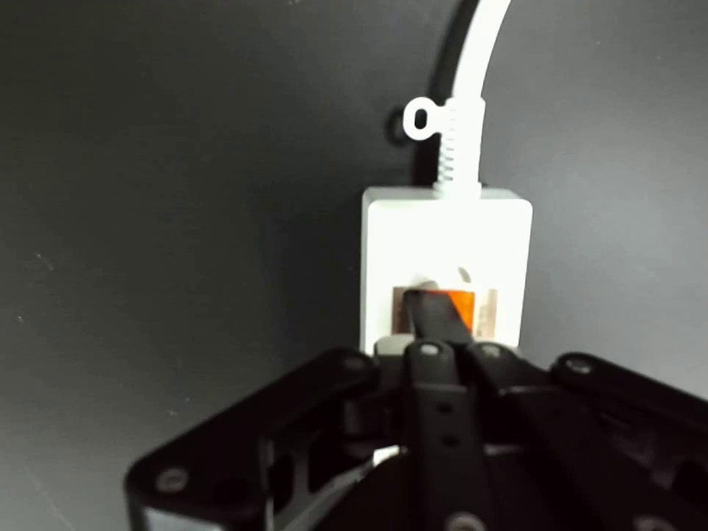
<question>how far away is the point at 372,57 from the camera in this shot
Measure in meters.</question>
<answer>The point at 372,57 sits about 0.19 m away.</answer>
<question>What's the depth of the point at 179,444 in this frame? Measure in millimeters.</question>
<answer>The camera is 92 mm from the point at 179,444.</answer>
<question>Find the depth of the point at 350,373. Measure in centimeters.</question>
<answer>12 cm or so.</answer>
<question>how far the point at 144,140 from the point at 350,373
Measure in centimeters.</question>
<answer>That's roughly 13 cm.</answer>
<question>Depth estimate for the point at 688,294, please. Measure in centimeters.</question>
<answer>21 cm.</answer>
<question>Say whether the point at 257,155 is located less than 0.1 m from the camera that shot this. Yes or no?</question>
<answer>No</answer>
